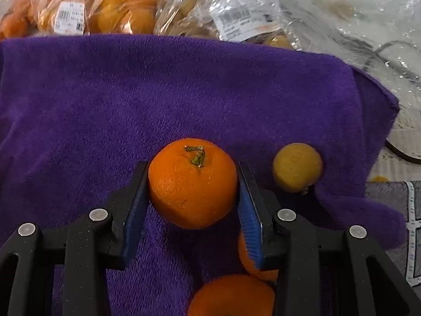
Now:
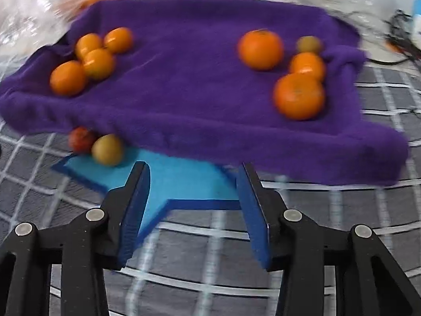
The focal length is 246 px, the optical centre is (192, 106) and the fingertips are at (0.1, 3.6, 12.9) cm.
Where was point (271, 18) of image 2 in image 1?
[235, 78]
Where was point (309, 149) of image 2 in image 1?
out of view
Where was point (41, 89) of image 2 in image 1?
out of view
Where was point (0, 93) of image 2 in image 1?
out of view
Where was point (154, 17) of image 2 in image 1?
[56, 71]
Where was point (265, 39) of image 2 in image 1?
[196, 177]
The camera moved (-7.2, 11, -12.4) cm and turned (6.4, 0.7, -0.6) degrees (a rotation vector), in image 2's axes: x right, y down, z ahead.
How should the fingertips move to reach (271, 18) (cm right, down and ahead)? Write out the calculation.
In image 1: (235, 78)
Lens distortion: too large to triangulate
Estimated depth ≈ 28.5 cm
Right of the camera ≈ 9.9 cm
Down from the camera ≈ -11.0 cm
Offset = (right, down, depth) − fingertips = (9.9, -11.0, 28.5) − (0.1, 3.6, 12.9) = (9.8, -14.6, 15.6) cm
If I closed now, would that point be between the fingertips? no
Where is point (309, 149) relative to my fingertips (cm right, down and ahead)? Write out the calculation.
In image 1: out of view, so can't triangulate
Estimated depth ≈ 14.9 cm
Right of the camera ≈ 7.8 cm
Down from the camera ≈ 2.9 cm
Offset = (right, down, depth) − fingertips = (7.8, 2.9, 14.9) − (0.1, 3.6, 12.9) = (7.7, -0.7, 2.0) cm
If I closed now, would that point be between the fingertips? no
